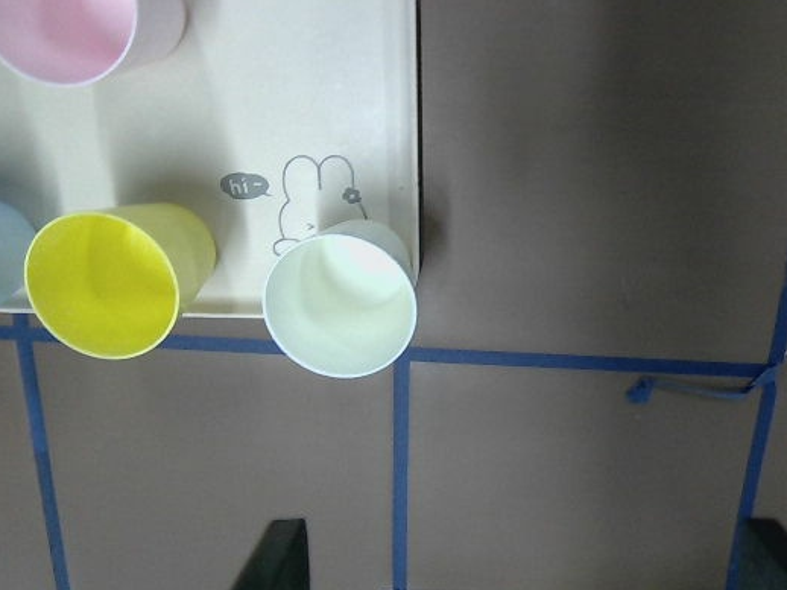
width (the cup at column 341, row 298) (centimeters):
7.8
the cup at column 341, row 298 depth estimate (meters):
0.438
